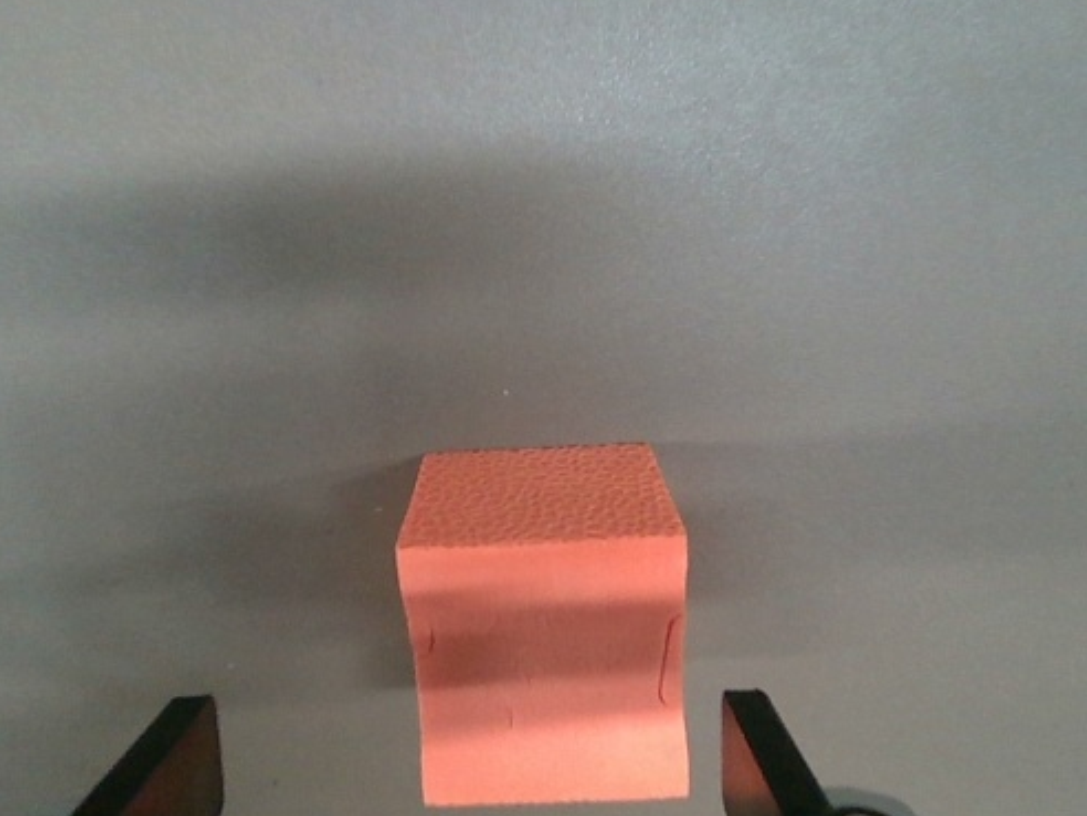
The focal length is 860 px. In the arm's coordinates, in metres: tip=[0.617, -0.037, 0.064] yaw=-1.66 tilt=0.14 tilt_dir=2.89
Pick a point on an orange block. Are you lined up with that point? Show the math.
Orange block: at (544, 620)
Where the gripper would land: (479, 654)
Gap right in the image ≈ 0.014 m
Gap up in the image ≈ 0.008 m
Image right, in the arm's axes = (cos(yaw), sin(yaw)) = (cos(-1.66), sin(-1.66)) = (-0.089, -0.996)
Image up, in the arm's axes = (-sin(yaw), cos(yaw)) = (0.996, -0.089)
Move = gap right · image right + gap up · image up = 0.014 · (-0.089, -0.996) + 0.008 · (0.996, -0.089) = (0.007, -0.015) m
Goal = tip + move = (0.617, -0.037) + (0.007, -0.015) = (0.624, -0.052) m
Length of the move = √(0.007² + (-0.015)²) = 0.017 m
Lined up (within 0.02 m)? 0.017 < 0.02, so yes
